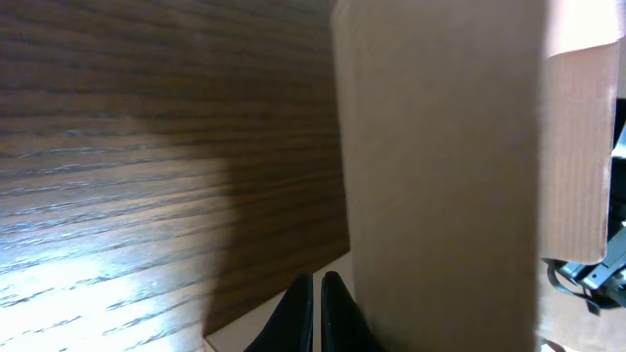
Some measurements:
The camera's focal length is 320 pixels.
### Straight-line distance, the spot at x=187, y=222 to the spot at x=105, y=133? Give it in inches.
About 1.8 inches, straight-line.

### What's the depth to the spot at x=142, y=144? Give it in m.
Somewhere near 0.114 meters.

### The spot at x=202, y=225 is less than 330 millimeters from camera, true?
yes

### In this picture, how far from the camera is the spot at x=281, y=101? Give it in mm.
Roughly 158 millimeters.

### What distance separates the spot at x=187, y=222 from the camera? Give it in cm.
Approximately 13.3 centimeters.

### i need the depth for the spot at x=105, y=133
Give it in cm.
It's about 10.5 centimeters away.

